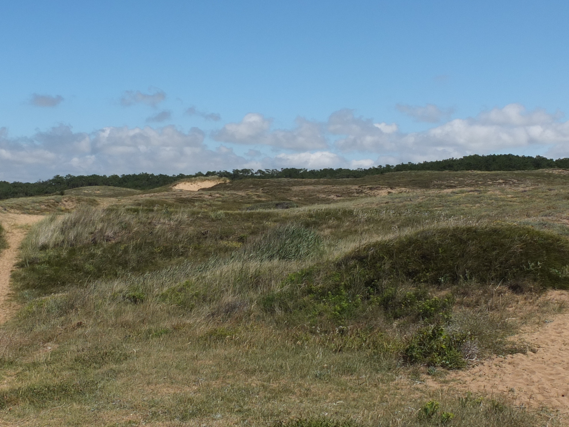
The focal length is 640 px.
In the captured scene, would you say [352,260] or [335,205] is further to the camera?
[335,205]

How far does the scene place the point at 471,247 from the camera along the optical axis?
17.5m

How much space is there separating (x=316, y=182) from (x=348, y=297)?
54.4 metres

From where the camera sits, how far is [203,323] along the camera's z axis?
15209mm

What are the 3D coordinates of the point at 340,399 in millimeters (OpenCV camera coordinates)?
(825, 2863, 10009)

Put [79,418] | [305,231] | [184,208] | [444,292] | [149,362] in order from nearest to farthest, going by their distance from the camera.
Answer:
[79,418], [149,362], [444,292], [305,231], [184,208]

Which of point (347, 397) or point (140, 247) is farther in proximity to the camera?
point (140, 247)

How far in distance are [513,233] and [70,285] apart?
1471cm

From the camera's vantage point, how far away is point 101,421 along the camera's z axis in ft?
28.0

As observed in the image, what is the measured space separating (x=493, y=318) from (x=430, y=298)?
136 centimetres

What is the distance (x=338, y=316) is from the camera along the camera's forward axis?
1496cm

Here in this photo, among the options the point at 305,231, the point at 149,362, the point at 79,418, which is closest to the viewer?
the point at 79,418

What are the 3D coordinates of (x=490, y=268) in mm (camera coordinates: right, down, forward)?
(5012, 1389, 16779)

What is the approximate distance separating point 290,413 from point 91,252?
19198 millimetres

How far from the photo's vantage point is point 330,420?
8.35 metres

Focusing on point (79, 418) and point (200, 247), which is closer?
point (79, 418)

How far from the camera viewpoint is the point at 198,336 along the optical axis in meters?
14.0

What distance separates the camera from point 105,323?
50.9ft

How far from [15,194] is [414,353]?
67.4 m

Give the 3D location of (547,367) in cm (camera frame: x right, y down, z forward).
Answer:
(451, 270, 1189)

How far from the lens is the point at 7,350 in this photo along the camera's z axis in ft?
41.9

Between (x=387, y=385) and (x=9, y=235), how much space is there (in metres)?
24.0

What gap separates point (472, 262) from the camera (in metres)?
17.0
